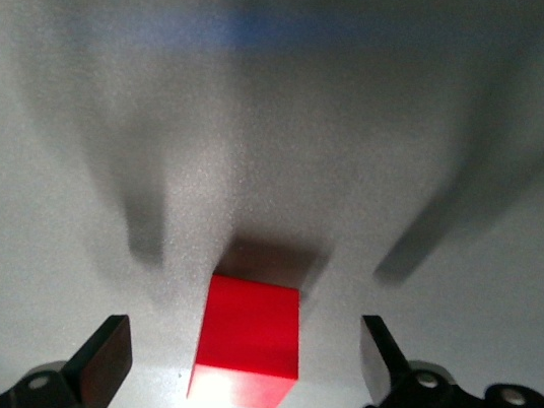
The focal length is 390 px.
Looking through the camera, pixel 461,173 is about 4.2 inches away.
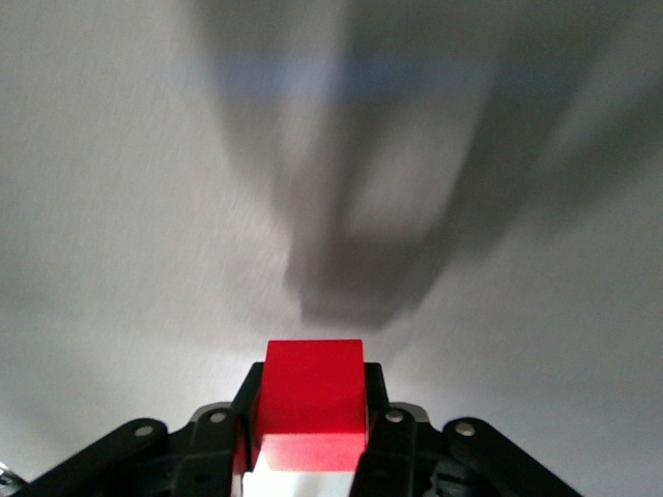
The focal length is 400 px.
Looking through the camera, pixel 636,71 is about 3.6 inches away.
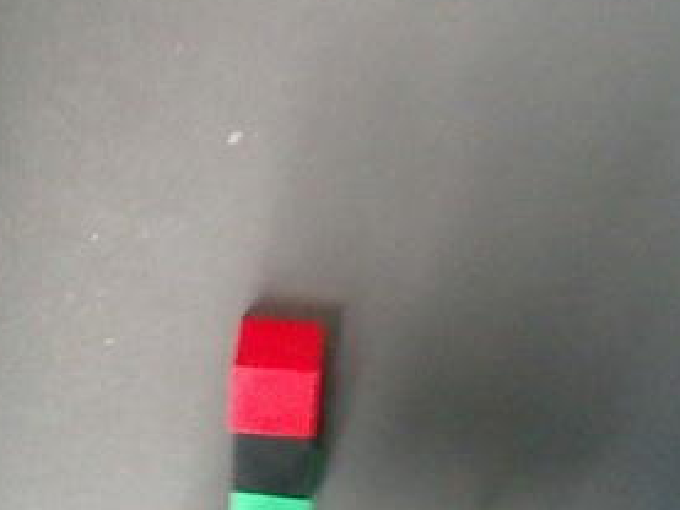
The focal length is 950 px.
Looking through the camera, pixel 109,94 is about 14.3 inches away.
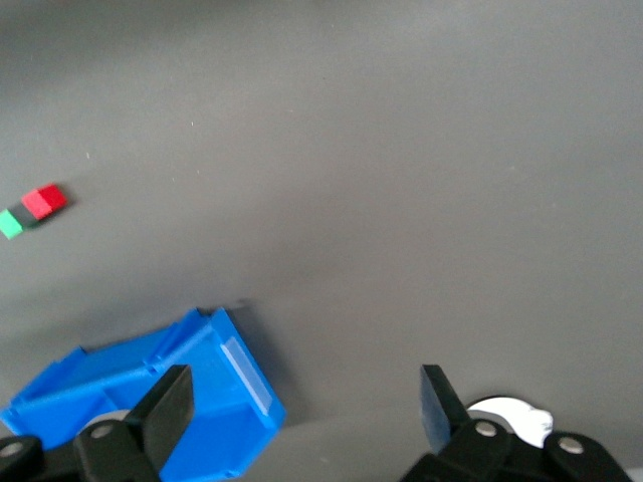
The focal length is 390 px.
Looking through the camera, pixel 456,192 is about 22.0 inches away.
